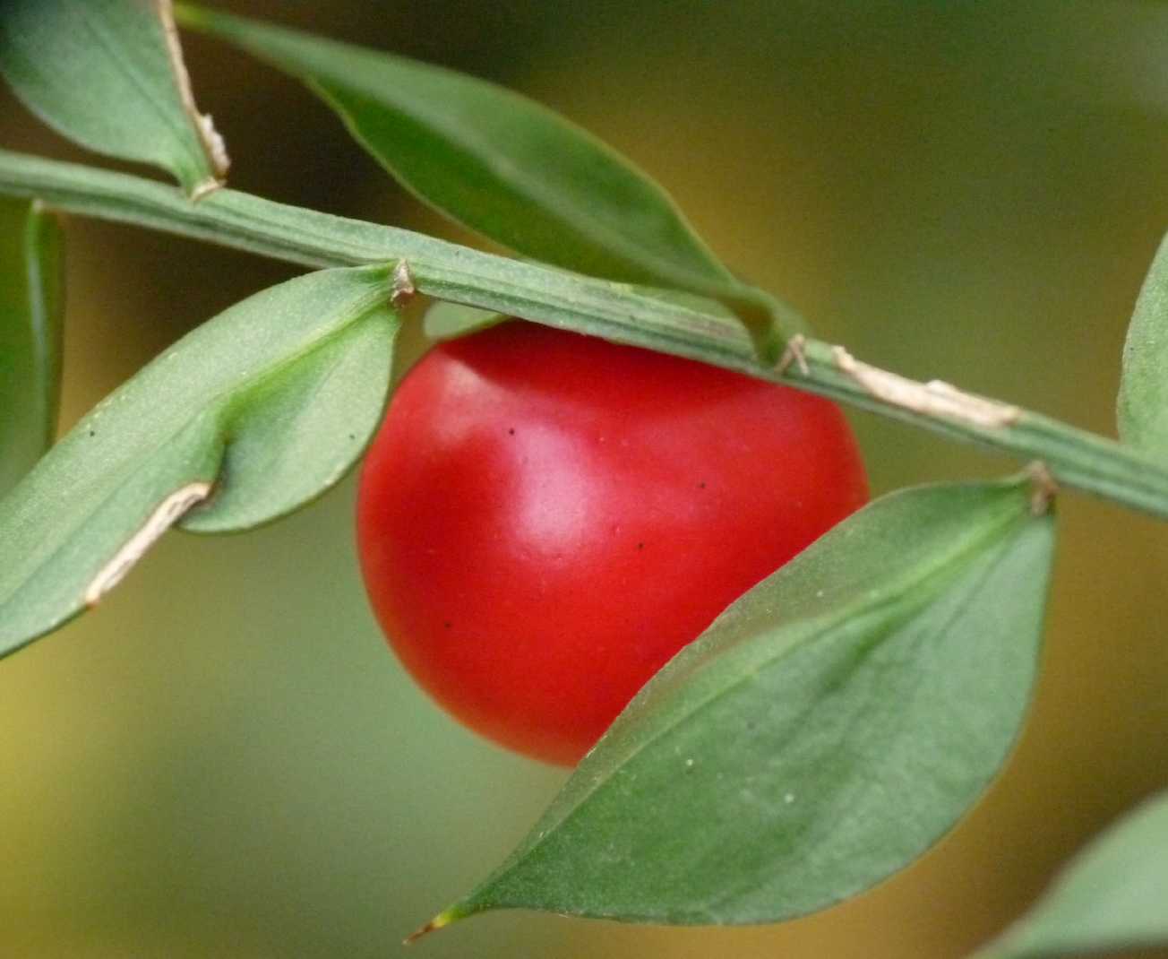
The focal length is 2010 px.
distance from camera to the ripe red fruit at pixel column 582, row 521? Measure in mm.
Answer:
It's about 51 mm away.
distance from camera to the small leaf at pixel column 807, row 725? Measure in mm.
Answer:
It's about 43 mm away.
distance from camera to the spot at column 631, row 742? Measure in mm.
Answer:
It's about 45 mm away.
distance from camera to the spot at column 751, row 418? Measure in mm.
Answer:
It's about 52 mm away.
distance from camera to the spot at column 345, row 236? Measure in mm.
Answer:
It's about 50 mm away.
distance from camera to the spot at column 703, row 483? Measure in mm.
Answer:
It's about 51 mm away.
